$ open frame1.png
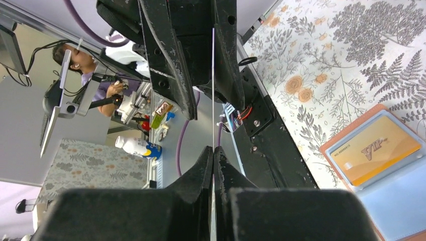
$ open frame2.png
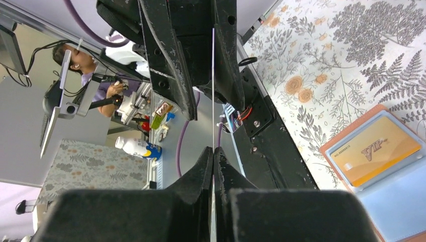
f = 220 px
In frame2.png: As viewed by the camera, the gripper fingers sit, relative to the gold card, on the left.
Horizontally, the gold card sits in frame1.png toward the right.
